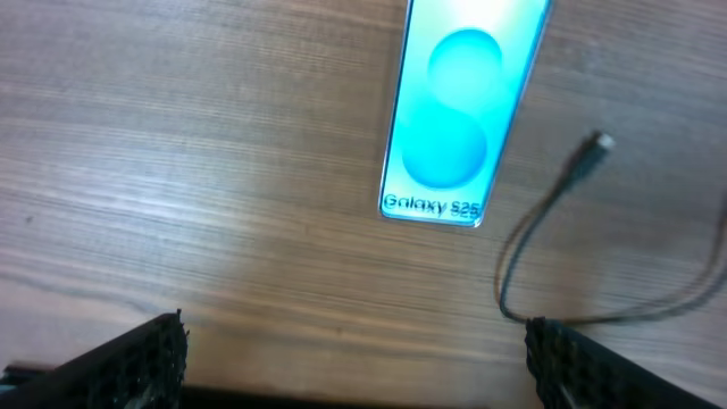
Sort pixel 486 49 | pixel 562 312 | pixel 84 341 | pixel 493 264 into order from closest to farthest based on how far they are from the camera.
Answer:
1. pixel 486 49
2. pixel 493 264
3. pixel 562 312
4. pixel 84 341

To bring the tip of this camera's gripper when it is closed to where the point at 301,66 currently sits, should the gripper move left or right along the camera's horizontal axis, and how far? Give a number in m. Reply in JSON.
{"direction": "left", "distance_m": 0.035}

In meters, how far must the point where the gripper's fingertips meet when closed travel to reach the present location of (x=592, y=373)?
0.052

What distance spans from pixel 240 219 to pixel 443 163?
14.6 cm

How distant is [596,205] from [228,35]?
0.258 m

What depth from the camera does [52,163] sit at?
0.788 feet

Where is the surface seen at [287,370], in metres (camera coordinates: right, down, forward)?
(-0.073, 0.159, 0.352)

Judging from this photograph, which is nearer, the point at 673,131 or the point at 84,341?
the point at 673,131

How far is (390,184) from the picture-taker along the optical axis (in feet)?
0.782

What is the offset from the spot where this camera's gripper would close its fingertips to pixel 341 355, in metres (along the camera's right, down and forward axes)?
(-0.020, 0.104, 0.243)

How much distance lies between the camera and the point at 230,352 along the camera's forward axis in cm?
33.8

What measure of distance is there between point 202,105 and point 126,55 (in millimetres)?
47

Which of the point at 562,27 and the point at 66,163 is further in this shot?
the point at 66,163

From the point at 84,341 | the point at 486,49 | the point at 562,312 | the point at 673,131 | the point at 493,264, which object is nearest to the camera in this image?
the point at 486,49

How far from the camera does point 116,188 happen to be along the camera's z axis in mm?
249

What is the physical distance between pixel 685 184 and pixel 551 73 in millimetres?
129

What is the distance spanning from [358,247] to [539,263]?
138 millimetres

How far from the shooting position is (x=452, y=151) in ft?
0.735

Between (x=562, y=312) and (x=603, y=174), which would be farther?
(x=562, y=312)

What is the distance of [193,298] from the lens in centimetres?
30.2

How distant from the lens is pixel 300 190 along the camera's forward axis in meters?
0.249

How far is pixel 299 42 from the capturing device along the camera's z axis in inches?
7.95

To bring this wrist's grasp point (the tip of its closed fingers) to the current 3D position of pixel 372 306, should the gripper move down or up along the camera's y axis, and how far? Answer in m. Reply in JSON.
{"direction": "down", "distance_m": 0.050}

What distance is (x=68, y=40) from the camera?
0.202 meters

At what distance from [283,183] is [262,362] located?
0.641 ft

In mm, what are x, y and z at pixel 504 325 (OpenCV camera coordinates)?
(121, 103, 315)

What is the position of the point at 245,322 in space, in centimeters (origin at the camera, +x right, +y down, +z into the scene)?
(-10.2, 10.0, 31.6)
